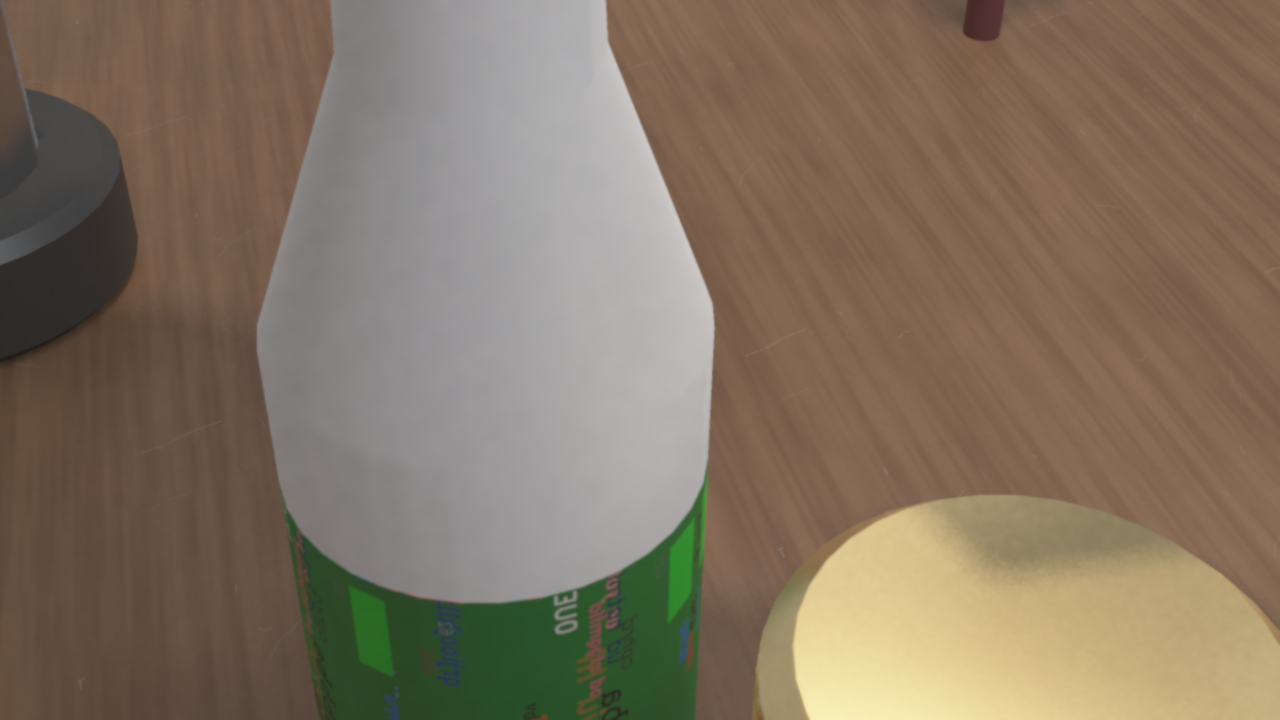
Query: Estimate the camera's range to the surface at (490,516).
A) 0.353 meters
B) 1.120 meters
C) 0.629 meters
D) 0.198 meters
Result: D)
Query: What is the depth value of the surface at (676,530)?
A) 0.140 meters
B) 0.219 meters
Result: B)
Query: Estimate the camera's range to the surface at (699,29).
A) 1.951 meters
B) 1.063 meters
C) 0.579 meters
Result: C)
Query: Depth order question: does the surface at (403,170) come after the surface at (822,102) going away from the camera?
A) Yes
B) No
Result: B)
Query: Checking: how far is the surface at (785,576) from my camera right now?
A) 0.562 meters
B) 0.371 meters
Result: B)
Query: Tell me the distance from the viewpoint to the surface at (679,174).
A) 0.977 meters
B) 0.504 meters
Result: B)
